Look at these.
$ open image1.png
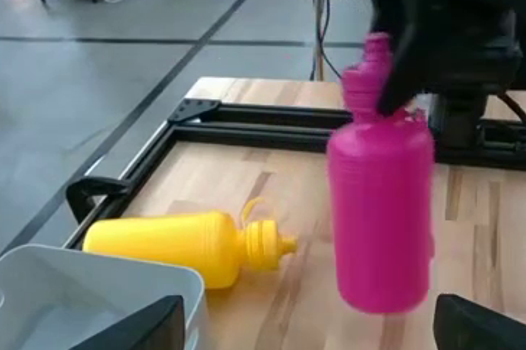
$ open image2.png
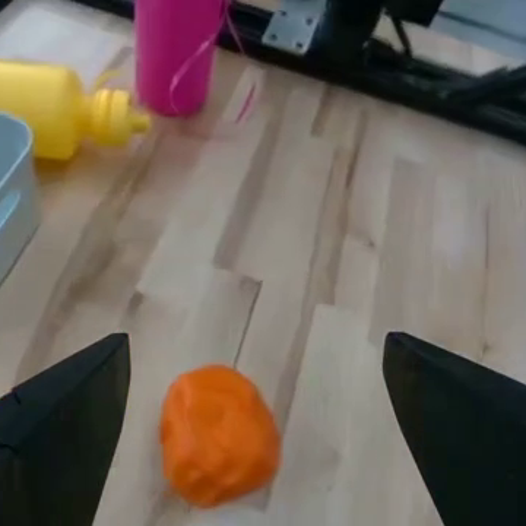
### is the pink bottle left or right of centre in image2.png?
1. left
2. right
1.

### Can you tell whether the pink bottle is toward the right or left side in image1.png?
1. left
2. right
2.

